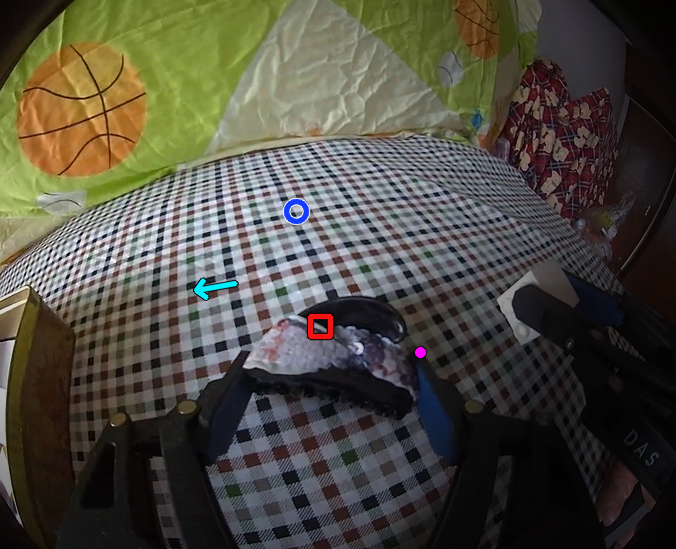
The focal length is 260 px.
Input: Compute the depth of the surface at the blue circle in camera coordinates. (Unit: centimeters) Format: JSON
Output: {"result_cm": 20.1}
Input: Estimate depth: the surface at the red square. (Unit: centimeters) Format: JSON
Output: {"result_cm": 10.3}
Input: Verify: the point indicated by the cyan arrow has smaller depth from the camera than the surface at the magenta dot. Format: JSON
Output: {"result": false}
